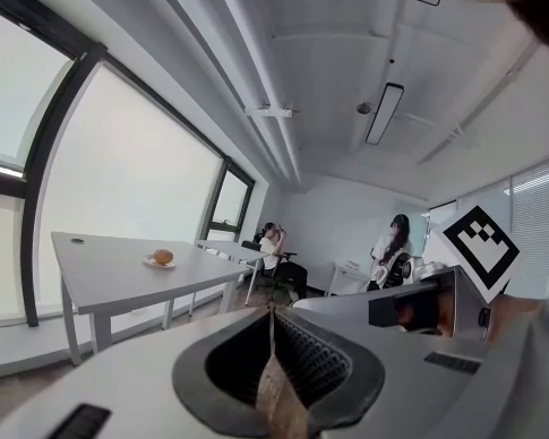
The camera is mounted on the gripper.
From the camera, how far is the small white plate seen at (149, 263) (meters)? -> ~0.60m
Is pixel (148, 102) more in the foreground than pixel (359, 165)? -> yes
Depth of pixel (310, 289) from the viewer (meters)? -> ~3.27m
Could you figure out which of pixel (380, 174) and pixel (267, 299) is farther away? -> pixel (380, 174)
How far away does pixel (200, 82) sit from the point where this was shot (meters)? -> ~0.97m
